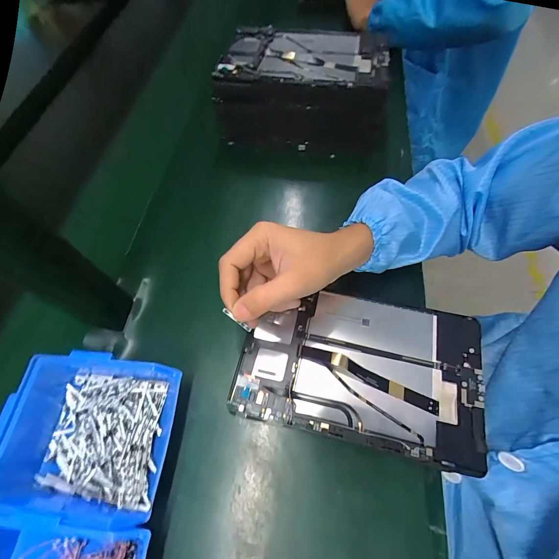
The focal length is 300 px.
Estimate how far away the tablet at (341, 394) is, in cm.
31.2
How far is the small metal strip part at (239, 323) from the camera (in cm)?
26.4
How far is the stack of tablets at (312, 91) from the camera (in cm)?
48.4
